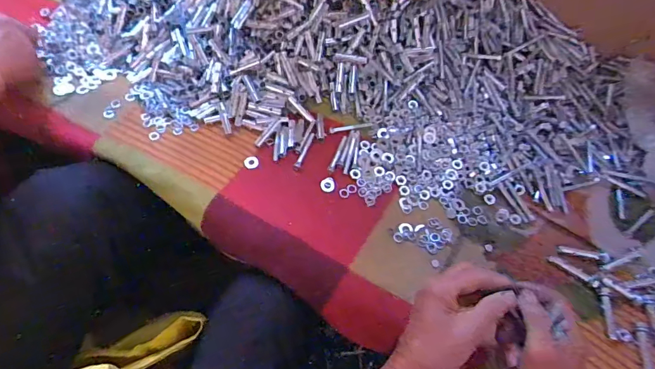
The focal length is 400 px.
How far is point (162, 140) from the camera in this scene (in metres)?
0.505

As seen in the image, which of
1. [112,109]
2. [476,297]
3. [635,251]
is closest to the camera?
[476,297]

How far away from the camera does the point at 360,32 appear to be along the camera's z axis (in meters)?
0.546

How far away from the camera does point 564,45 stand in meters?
0.585

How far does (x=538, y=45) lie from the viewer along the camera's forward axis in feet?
1.873

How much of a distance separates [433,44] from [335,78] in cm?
14.6

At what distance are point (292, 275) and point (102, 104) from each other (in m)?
0.337

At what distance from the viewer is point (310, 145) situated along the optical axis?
0.512 metres

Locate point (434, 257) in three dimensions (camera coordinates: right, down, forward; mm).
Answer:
(122, 82, 455)

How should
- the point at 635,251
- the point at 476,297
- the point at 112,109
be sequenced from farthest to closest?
1. the point at 112,109
2. the point at 635,251
3. the point at 476,297

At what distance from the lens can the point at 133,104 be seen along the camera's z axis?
52.8 centimetres

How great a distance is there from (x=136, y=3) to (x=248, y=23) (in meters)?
0.154

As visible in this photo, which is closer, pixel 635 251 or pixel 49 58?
pixel 635 251

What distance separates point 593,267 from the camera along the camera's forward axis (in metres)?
0.463

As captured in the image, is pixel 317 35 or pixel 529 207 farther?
pixel 317 35

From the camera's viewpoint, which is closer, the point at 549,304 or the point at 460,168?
the point at 549,304

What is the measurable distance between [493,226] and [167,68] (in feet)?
1.521

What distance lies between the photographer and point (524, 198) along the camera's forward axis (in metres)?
0.493

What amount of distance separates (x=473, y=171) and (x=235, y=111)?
0.313 m

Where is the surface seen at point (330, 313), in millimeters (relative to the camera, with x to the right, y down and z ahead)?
(4, 143, 445)

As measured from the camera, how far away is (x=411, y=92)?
540 millimetres

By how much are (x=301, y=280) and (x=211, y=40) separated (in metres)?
0.337

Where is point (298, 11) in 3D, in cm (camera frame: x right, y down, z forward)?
(-4.0, -23.6, 54.6)
